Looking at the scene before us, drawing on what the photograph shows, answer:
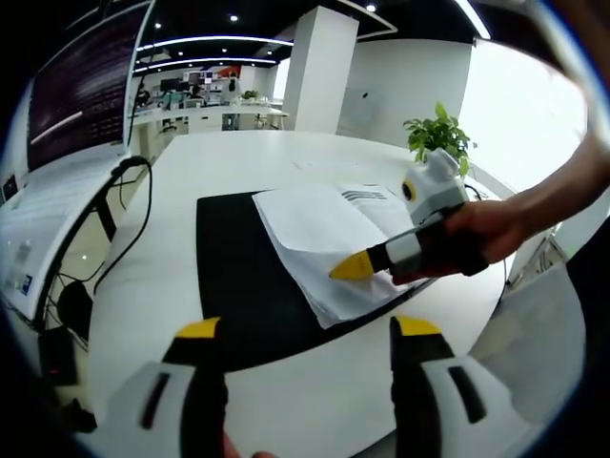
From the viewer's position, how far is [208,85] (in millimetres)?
3444

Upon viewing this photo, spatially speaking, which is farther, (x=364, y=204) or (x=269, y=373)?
(x=364, y=204)

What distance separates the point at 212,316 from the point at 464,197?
0.307m

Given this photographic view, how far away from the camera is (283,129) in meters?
2.884

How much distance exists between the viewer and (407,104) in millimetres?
2228

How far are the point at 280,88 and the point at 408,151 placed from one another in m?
5.588

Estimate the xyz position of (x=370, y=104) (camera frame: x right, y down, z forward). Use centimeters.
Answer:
(104.6, -207.7, 275.9)

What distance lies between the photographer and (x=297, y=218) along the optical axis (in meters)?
0.344

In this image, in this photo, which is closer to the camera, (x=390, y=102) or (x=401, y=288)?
(x=401, y=288)

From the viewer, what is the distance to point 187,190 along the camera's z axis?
1.227 feet

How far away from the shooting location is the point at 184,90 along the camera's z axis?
3610 millimetres

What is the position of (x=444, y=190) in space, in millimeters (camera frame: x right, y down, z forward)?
(146, -42, 175)

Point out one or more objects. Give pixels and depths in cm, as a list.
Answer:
- page [305,215]: 35.5 cm

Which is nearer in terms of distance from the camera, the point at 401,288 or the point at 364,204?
the point at 401,288

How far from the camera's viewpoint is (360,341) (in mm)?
187

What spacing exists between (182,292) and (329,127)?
320.5cm

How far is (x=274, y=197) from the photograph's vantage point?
39.1 centimetres

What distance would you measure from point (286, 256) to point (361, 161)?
61.3 cm
